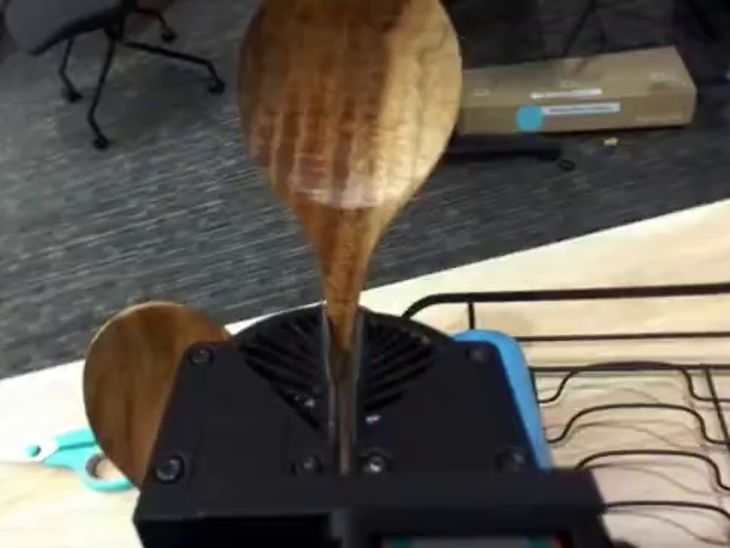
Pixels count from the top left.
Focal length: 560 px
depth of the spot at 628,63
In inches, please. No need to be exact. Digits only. 69
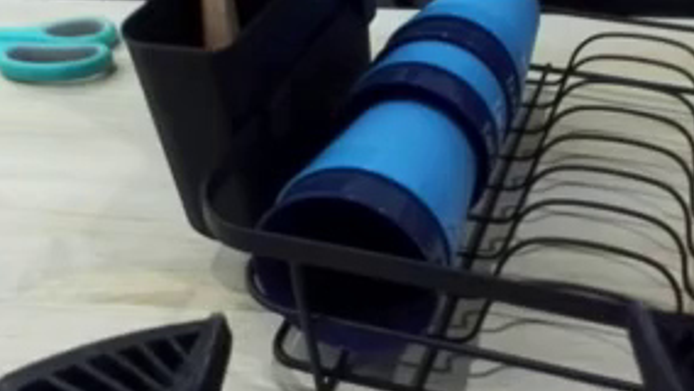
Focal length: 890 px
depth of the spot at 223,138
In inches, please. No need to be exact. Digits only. 14
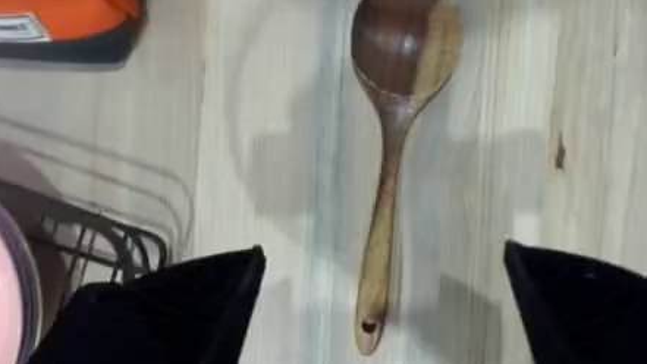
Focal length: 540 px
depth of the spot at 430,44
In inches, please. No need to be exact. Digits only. 13
